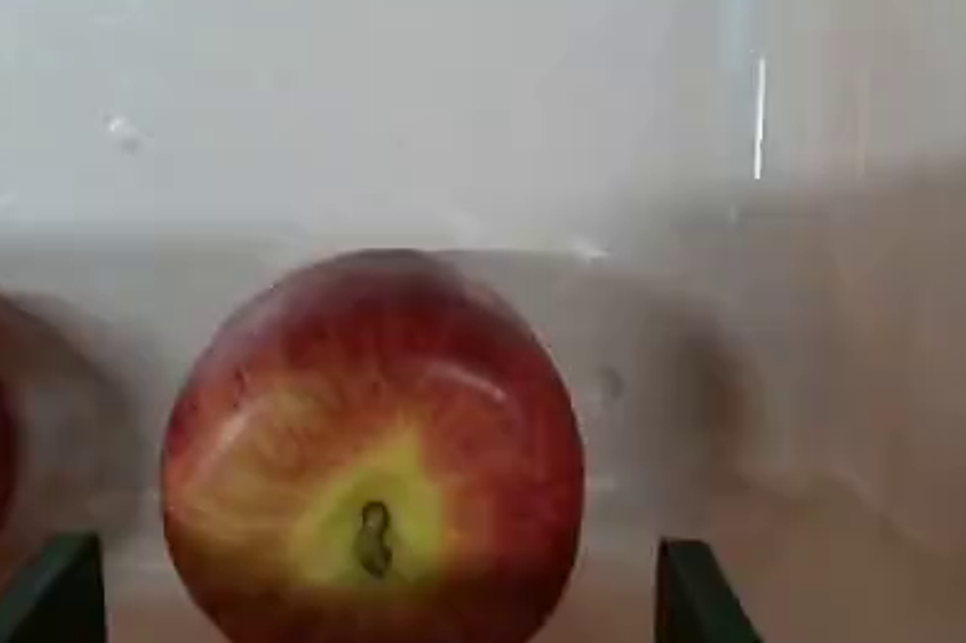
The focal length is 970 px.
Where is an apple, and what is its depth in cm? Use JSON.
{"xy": [373, 482], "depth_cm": 14.8}
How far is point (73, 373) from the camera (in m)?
0.213
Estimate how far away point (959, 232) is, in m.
0.202
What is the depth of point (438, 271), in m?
0.174
